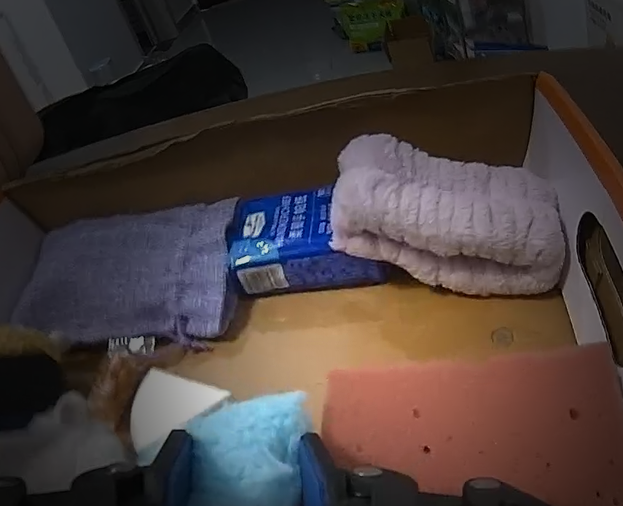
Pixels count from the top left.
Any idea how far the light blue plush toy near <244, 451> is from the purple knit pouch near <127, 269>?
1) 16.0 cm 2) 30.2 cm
1
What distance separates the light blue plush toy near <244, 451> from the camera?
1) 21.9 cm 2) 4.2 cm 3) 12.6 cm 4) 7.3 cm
3
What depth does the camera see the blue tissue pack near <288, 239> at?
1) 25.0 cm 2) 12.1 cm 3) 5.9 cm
1
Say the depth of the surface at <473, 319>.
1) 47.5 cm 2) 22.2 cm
2
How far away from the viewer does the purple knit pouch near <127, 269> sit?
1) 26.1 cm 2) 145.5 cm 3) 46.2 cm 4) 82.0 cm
1
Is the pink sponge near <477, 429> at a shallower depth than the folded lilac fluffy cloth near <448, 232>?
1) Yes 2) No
1
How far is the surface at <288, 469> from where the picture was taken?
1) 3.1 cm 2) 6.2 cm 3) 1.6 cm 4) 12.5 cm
4
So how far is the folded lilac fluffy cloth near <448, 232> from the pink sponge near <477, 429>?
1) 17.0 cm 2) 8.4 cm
2
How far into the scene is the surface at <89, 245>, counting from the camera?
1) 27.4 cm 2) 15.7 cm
1
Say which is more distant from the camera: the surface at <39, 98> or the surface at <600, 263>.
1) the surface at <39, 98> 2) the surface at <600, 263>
1
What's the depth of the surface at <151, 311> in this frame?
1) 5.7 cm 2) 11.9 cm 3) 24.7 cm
3
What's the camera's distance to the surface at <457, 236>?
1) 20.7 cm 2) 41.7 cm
1
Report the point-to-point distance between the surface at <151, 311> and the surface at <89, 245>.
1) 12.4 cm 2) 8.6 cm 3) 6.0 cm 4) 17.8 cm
3
